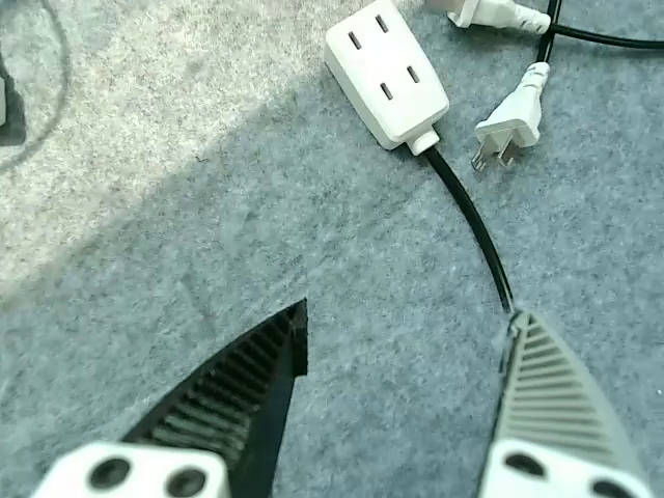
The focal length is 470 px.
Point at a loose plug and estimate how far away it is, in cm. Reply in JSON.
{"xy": [507, 126], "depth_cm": 18.7}
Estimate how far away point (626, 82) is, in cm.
19.8
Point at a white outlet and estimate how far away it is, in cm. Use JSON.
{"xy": [387, 73], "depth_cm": 17.4}
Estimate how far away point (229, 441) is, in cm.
8.4
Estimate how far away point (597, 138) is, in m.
0.196
